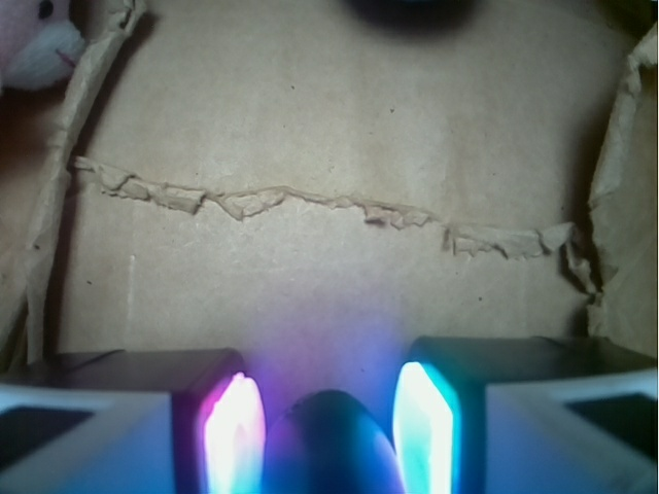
Less than 14cm from the camera: is that where the spot at pixel 63,204 is? Yes or no?
yes
Calculate the distance from the spot at pixel 406,316 to the spot at pixel 414,74. A rough figure will do.
approximately 5cm
How far from the camera would you say the spot at pixel 47,341 is? A rough figure will do.
approximately 6cm
Camera distance of the spot at pixel 630,181? A rough figure will do.
approximately 7cm
What depth would a depth sensor at the camera report for the spot at pixel 414,74? A rough figure will do.
approximately 8cm
